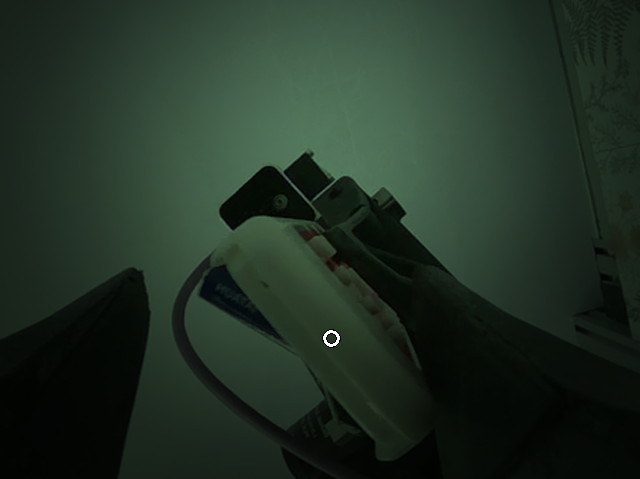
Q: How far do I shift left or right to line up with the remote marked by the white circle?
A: Right: 1.0 cm.
